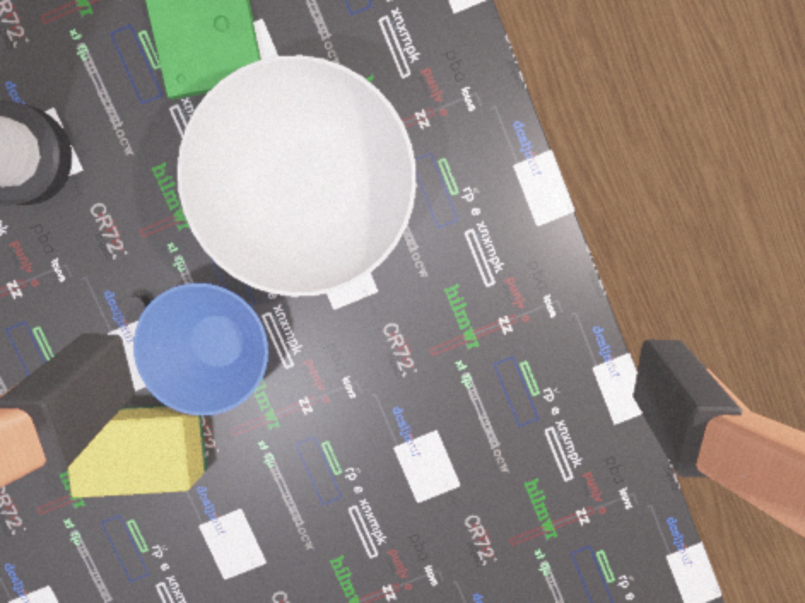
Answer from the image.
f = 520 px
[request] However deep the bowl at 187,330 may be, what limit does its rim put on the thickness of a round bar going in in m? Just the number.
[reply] 0.111
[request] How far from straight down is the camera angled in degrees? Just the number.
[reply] 9
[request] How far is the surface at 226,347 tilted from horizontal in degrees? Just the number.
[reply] 0
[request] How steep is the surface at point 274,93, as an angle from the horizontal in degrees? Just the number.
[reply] 55
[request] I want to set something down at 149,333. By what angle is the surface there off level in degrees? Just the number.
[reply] 49
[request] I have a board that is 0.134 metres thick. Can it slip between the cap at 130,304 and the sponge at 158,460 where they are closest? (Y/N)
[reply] N
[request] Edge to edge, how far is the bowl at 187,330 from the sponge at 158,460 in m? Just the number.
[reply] 0.006
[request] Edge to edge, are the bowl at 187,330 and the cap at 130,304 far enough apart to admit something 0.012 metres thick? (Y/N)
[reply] Y
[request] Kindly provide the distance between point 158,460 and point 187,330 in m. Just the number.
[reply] 0.116
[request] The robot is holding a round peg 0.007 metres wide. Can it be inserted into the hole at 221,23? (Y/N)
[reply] Y
